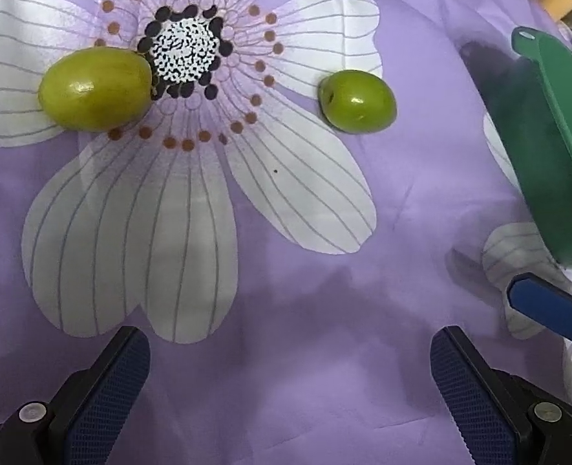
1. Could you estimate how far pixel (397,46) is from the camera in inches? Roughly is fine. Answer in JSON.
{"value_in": 9}
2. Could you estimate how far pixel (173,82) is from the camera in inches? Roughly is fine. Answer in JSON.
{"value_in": 7}
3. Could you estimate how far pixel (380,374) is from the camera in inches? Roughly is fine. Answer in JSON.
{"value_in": 7}
